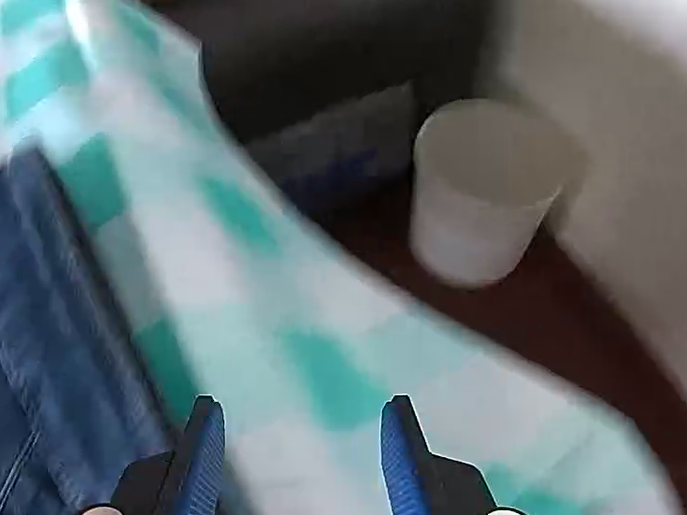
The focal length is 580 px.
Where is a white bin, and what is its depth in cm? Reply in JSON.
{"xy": [486, 182], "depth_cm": 84.5}
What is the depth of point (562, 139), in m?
0.82
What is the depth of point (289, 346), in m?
0.23
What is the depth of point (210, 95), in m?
0.65
